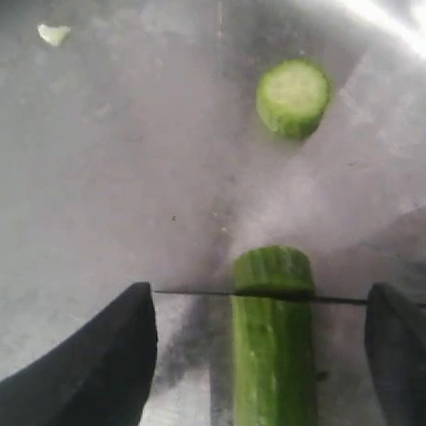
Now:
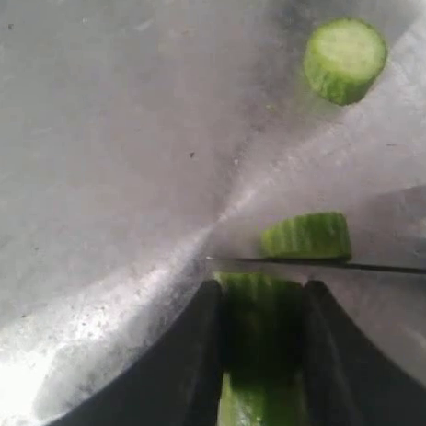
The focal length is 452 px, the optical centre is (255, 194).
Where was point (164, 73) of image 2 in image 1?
[133, 146]
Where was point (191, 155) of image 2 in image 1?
[173, 218]
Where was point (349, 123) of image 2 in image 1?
[311, 156]
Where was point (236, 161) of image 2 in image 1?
[215, 214]
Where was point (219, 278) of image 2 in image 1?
moved
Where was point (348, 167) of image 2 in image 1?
[319, 197]
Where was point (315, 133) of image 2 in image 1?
[282, 172]
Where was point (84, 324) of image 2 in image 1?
hidden
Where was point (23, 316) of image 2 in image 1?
hidden
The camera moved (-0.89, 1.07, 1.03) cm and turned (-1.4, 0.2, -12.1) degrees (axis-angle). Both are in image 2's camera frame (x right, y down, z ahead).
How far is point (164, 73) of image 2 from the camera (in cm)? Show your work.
Same point in image 1: (133, 146)
Lens distortion: small
With the camera's turn undone = (133, 146) rotated by (1.4, -0.2, 12.1) degrees = (145, 110)
Disparity in y = 110 - 73 = 37 px
Pixels from centre = 110 - 194 = -84 px
Depth = (focal length × move down - pixels from centre × move ahead) / disparity = (452 × 1.07 - (-84) × 1.03) / 37 = (483.64 - (-86.52)) / 37 = 570.16 / 37 = 15.4 cm
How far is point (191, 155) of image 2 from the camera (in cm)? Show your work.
Same point in image 1: (173, 218)
Lens distortion: small
With the camera's turn undone = (173, 218) rotated by (1.4, -0.2, 12.1) degrees = (169, 189)
Disparity in y = 189 - 155 = 34 px
Pixels from centre = 189 - 194 = -5 px
Depth = (focal length × move down - pixels from centre × move ahead) / disparity = (452 × 1.07 - (-5) × 1.03) / 34 = (483.64 - (-5.15)) / 34 = 488.79 / 34 = 14.4 cm
